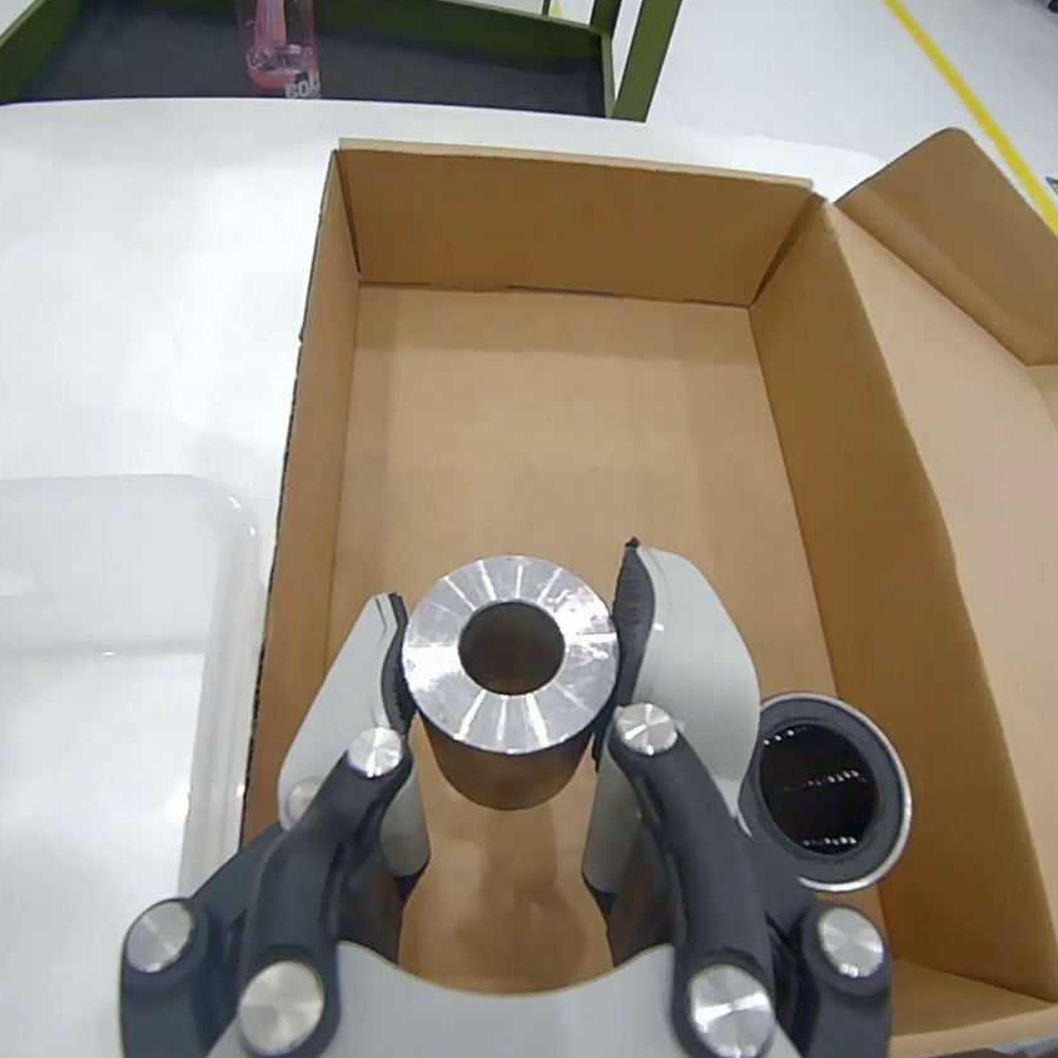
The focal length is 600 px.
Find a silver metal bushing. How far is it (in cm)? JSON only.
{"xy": [534, 637], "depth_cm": 11.8}
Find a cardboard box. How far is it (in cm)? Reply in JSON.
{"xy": [868, 408], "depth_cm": 23.0}
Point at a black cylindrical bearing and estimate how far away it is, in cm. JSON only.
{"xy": [823, 789], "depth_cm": 17.1}
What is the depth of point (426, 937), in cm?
19.4
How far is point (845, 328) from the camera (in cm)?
24.2
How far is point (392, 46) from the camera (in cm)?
68.1
